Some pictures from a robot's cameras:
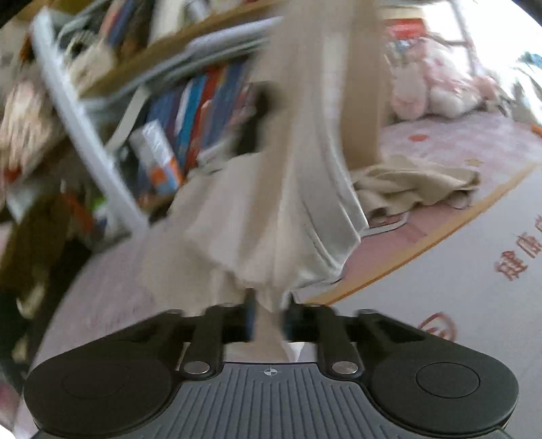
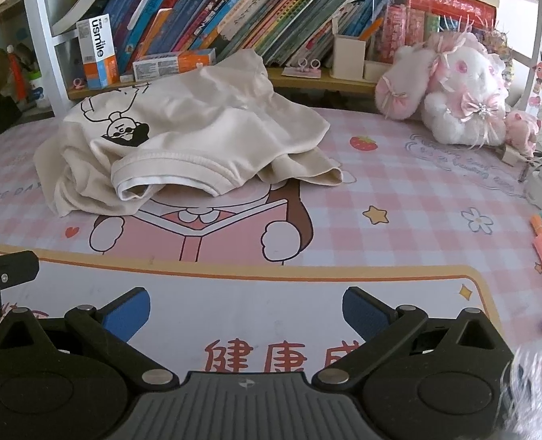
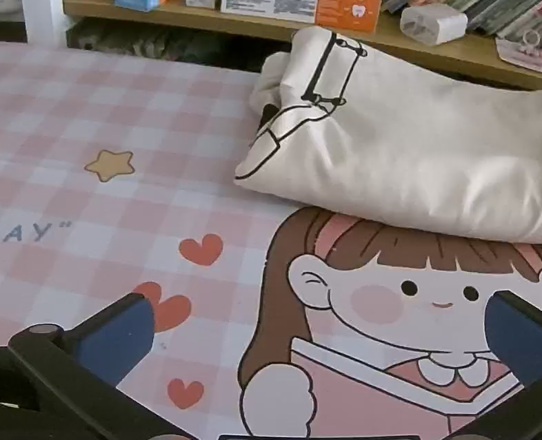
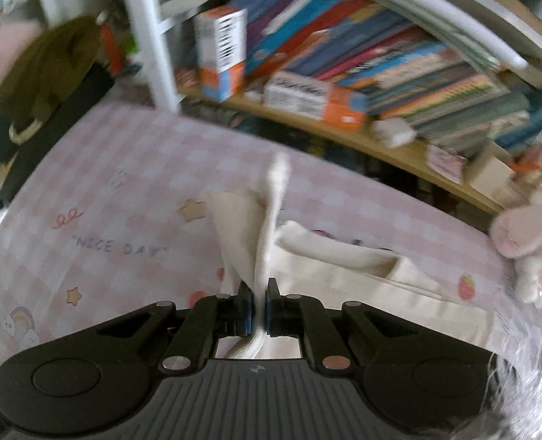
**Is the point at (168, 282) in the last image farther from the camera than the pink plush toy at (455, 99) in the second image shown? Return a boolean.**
False

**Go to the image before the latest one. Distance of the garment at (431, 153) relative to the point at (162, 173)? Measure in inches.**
6.9 inches

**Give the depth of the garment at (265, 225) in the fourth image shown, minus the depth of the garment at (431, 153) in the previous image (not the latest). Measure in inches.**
-6.1 inches

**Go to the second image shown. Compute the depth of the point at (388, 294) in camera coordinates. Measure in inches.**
8.4 inches

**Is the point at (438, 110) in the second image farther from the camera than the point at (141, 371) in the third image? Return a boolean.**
True

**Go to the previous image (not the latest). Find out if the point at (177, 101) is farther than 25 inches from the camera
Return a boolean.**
False

